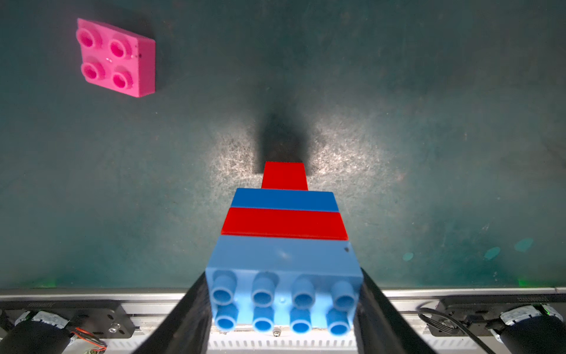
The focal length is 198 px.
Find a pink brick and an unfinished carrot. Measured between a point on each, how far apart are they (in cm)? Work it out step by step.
Pink brick: at (118, 58), depth ≈ 11.5 cm
Unfinished carrot: at (284, 223), depth ≈ 8.9 cm
Offset in the image plane ≈ 12.7 cm
Depth offset = 11.5 - 8.9 = 2.6 cm
Total distance = sqrt(offset in the image plane^2 + depth offset^2) = sqrt(12.7^2 + 2.6^2) = 13.0 cm
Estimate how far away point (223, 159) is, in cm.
16.2
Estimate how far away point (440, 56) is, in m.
0.127
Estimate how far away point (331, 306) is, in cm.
7.5
